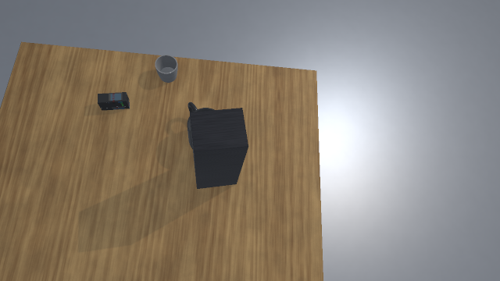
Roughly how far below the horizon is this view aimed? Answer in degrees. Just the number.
68

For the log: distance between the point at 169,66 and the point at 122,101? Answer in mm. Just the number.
150

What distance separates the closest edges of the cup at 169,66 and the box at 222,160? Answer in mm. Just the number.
197

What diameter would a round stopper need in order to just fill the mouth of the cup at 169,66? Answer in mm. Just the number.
46

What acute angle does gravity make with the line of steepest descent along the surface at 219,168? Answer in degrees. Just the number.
0

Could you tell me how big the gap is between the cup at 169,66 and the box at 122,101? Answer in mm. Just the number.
85

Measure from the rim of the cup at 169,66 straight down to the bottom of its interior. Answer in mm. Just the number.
43

